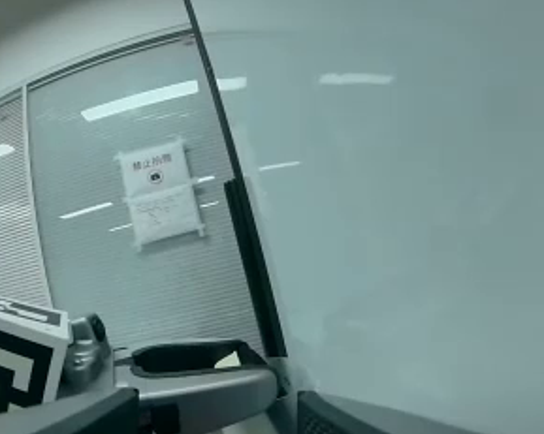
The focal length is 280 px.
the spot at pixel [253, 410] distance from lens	0.134 m
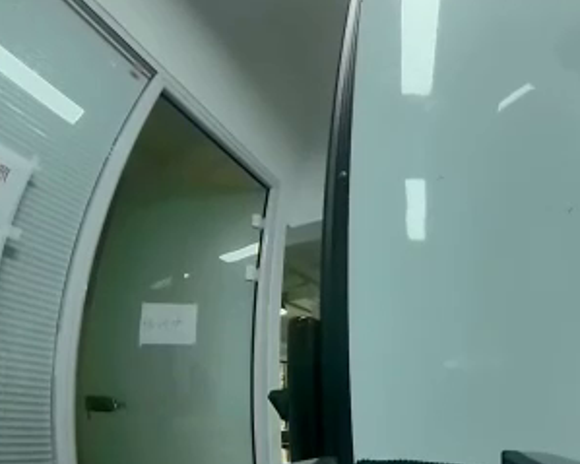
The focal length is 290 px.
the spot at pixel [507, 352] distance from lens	0.127 m
